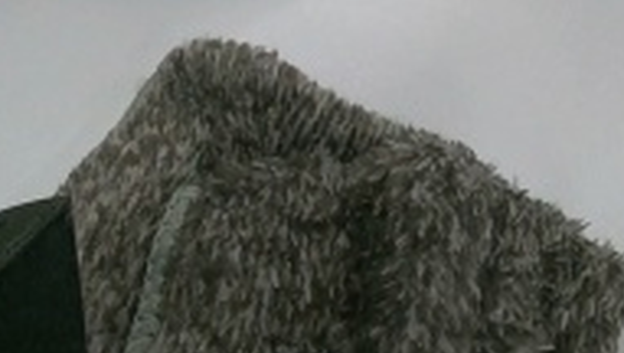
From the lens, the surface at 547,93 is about 20.2 centimeters away.
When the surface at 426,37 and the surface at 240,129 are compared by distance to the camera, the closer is the surface at 240,129.
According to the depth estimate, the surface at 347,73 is 20.6 centimeters from the camera.
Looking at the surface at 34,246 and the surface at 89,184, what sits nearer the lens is the surface at 34,246.
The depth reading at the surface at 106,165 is 17.3 centimeters.
